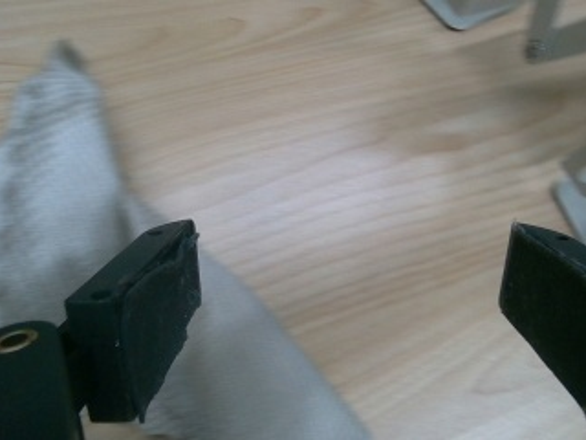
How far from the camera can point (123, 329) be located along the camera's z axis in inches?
2.55

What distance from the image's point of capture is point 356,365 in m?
0.166

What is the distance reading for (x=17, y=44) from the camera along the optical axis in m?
0.198

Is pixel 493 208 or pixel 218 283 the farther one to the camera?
pixel 493 208

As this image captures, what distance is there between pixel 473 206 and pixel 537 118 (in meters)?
0.084

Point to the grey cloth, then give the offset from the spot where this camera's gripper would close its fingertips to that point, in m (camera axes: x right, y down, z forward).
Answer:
(43,275), offset (-0.110, 0.014, 0.042)

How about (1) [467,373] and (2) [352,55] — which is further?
(2) [352,55]

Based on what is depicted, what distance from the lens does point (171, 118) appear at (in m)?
0.196

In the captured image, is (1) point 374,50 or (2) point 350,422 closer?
(2) point 350,422

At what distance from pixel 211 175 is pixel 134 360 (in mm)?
129

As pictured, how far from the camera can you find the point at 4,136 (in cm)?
18.0

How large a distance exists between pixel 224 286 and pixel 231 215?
0.108 feet

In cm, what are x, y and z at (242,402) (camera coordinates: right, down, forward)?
(-1.9, 6.9, 15.0)

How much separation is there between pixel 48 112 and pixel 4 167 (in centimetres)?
3.2

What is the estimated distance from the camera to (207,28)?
0.725 feet

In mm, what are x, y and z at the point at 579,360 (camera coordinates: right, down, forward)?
(51, 25, 68)

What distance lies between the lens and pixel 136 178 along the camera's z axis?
182mm

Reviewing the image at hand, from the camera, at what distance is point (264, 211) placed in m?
0.186
